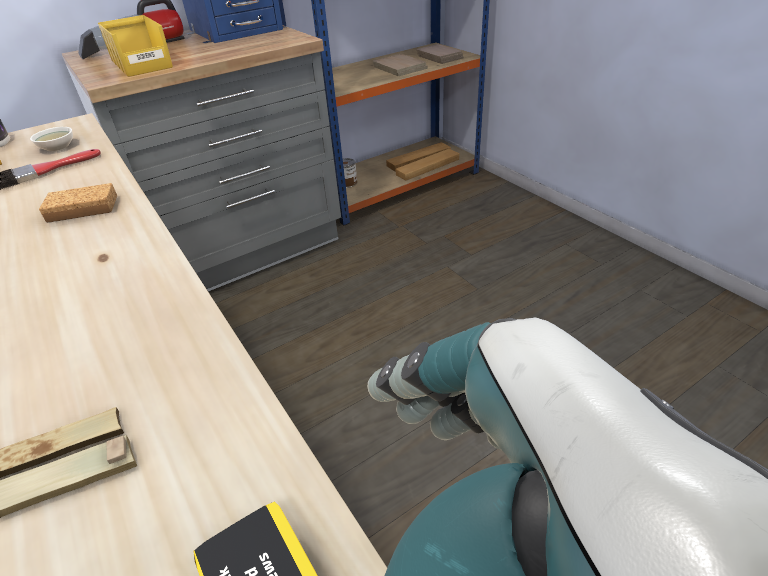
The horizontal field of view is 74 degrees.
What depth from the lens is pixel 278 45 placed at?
5.923ft

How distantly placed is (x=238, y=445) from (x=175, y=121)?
1.52 m

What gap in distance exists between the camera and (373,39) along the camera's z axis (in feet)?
8.51

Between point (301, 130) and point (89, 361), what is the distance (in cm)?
156.2

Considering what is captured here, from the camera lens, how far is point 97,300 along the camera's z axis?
0.70 metres

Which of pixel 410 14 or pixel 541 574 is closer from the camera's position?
pixel 541 574

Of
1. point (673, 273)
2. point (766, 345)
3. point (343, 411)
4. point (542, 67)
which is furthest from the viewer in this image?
point (542, 67)

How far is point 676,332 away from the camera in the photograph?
1857 mm

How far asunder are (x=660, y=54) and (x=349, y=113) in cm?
147.6

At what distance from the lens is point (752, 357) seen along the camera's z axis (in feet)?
5.73

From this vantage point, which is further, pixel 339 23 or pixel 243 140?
pixel 339 23

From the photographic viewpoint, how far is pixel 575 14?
2119mm

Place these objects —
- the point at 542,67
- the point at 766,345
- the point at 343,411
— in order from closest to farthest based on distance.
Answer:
the point at 343,411 → the point at 766,345 → the point at 542,67

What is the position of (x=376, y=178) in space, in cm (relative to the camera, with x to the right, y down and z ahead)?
(-4.0, -58.7, 272.9)

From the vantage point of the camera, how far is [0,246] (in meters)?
0.83

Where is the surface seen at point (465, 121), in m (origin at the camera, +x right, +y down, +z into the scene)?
(0.472, -0.965, 2.951)

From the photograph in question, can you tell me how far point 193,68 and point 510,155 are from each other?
1.71m

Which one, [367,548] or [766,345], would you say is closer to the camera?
[367,548]

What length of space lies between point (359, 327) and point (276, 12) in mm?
1250

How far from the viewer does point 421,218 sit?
2.58 m

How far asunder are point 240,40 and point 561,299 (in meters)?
1.58

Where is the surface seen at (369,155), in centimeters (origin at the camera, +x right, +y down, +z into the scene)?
(-8.4, -76.6, 294.3)

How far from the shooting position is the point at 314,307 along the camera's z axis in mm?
2083
